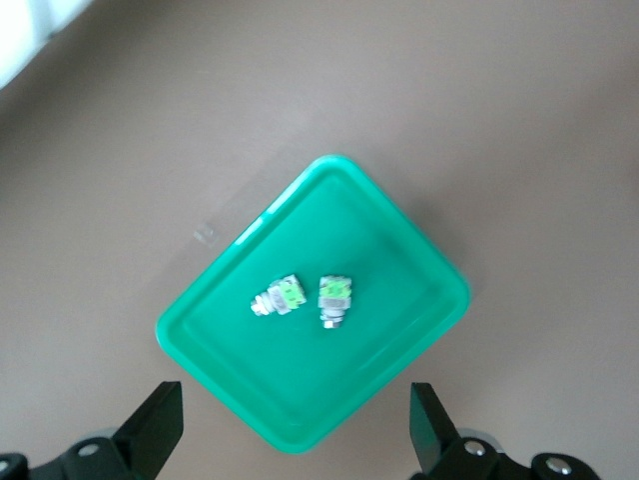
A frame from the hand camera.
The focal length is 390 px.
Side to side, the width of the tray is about 33.3 centimetres.
